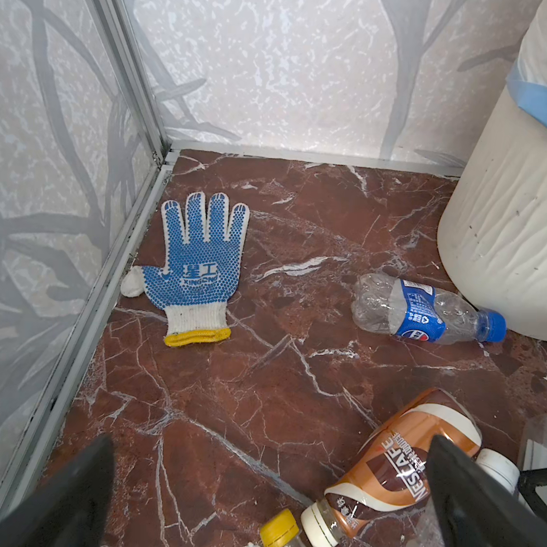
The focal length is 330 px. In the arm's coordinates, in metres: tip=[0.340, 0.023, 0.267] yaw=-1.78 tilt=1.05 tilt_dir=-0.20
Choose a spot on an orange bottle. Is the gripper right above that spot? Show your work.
Orange bottle: at (383, 485)
Where the gripper would land: (273, 490)
Error right in the image ~ 0.090 m
Error up in the image ~ 0.001 m
Image right, in the arm's axes = (cos(yaw), sin(yaw)) = (cos(-1.78), sin(-1.78)) = (-0.208, -0.978)
Image up, in the arm's axes = (-sin(yaw), cos(yaw)) = (0.978, -0.208)
Move = error right * image right + error up * image up = 0.090 * (-0.208, -0.978) + 0.001 * (0.978, -0.208) = (-0.018, -0.088) m
Goal = tip + move = (0.340, 0.023) + (-0.018, -0.088) = (0.322, -0.065) m
Distance to move = sqrt((-0.018)**2 + (-0.088)**2) = 0.090 m
Lined up (within 0.02 m)? 0.090 >= 0.02, so no
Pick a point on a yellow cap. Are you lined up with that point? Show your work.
Yellow cap: at (278, 530)
Where the gripper would land: (273, 490)
Error right in the image ~ 0.004 m
Error up in the image ~ -0.026 m
Image right, in the arm's axes = (cos(yaw), sin(yaw)) = (cos(-1.78), sin(-1.78)) = (-0.208, -0.978)
Image up, in the arm's axes = (-sin(yaw), cos(yaw)) = (0.978, -0.208)
Move = error right * image right + error up * image up = 0.004 * (-0.208, -0.978) + (-0.026) * (0.978, -0.208) = (-0.026, 0.001) m
Goal = tip + move = (0.340, 0.023) + (-0.026, 0.001) = (0.314, 0.024) m
Distance to move = sqrt((-0.026)**2 + 0.001**2) = 0.026 m
Lined up (within 0.02 m)? 0.026 >= 0.02, so no
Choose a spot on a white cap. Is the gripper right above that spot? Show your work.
White cap: at (490, 457)
Where the gripper would land: (273, 490)
Error right in the image ~ 0.186 m
Error up in the image ~ 0.019 m
Image right, in the arm's axes = (cos(yaw), sin(yaw)) = (cos(-1.78), sin(-1.78)) = (-0.208, -0.978)
Image up, in the arm's axes = (-sin(yaw), cos(yaw)) = (0.978, -0.208)
Move = error right * image right + error up * image up = 0.186 * (-0.208, -0.978) + 0.019 * (0.978, -0.208) = (-0.020, -0.186) m
Goal = tip + move = (0.340, 0.023) + (-0.020, -0.186) = (0.320, -0.163) m
Distance to move = sqrt((-0.020)**2 + (-0.186)**2) = 0.187 m
Lined up (within 0.02 m)? 0.187 >= 0.02, so no
